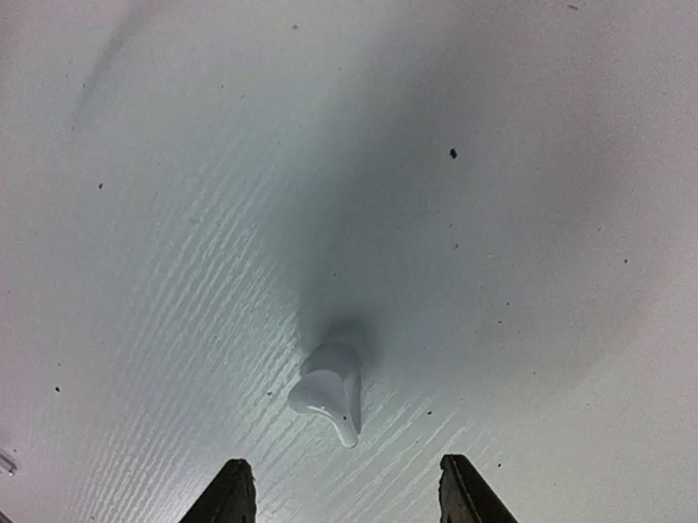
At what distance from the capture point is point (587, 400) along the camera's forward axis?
0.408 ft

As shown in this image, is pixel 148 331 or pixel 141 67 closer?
pixel 141 67

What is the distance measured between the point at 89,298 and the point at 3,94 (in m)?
0.094

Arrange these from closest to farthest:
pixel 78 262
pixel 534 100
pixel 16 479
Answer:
pixel 534 100 < pixel 78 262 < pixel 16 479

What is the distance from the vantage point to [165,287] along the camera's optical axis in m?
0.130

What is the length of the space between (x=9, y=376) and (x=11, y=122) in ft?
0.392

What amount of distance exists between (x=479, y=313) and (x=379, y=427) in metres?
0.052

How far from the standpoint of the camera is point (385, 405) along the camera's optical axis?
0.132 metres

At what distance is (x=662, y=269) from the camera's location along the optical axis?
111 mm

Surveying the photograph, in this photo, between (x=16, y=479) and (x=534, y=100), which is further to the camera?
(x=16, y=479)

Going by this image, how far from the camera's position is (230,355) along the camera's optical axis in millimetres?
133

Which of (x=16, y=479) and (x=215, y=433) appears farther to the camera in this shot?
(x=16, y=479)

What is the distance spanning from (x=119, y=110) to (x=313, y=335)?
0.320ft

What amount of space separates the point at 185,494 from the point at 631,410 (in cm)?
18.4

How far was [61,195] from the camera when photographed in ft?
0.416

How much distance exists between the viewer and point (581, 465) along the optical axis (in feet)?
0.429

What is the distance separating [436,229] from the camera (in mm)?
117

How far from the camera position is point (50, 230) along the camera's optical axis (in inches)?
5.14

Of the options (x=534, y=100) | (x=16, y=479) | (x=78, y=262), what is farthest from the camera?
(x=16, y=479)

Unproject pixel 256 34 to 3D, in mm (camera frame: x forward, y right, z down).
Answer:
(109, -27, -67)

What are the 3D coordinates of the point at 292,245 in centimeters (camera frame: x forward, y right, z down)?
(12.2, -1.6, -0.5)

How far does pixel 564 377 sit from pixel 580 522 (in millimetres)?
81

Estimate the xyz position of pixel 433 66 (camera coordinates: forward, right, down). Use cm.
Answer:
(10.6, 2.3, -5.4)
